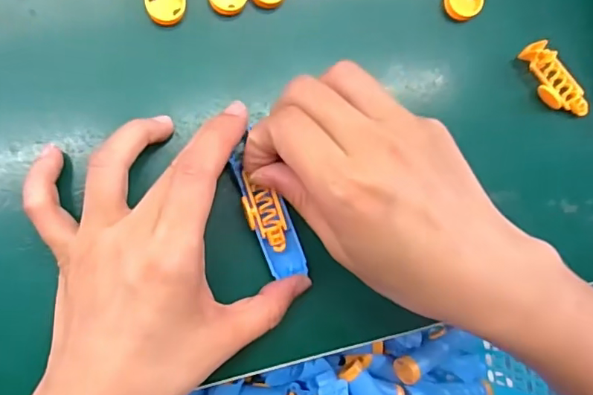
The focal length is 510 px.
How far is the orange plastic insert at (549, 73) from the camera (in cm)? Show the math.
Edges: (529, 43), (580, 117)
Physical span ≈ 4.8 cm
Span in pixels = √((580 - 529)² + (117 - 43)²) = 90 px
Depth = focal length · physical span / span in pixels = 510 · 4.8 / 90 = 27.2 cm
